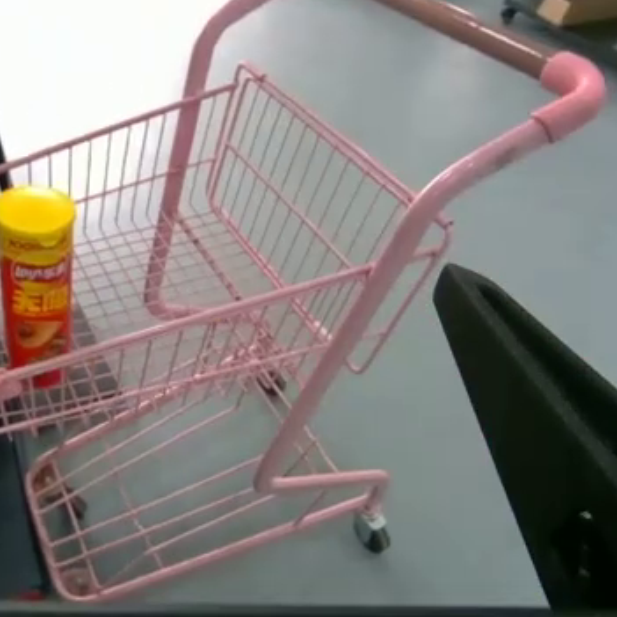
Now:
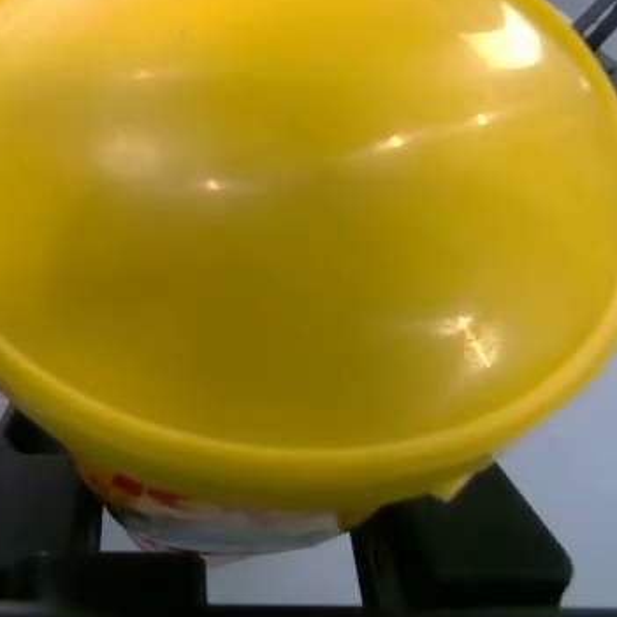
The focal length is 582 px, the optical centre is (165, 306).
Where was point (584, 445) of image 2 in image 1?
out of view
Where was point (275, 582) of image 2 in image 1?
out of view
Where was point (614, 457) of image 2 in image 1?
out of view
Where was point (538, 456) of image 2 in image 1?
out of view
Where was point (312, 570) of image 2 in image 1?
out of view
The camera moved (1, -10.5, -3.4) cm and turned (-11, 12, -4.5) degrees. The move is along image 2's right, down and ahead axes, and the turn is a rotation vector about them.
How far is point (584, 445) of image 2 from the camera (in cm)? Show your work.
Match in image 1: out of view, so can't triangulate
Depth by eye ≈ 128.2 cm
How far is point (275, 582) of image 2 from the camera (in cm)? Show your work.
Match in image 1: out of view, so can't triangulate
Depth by eye ≈ 108.9 cm
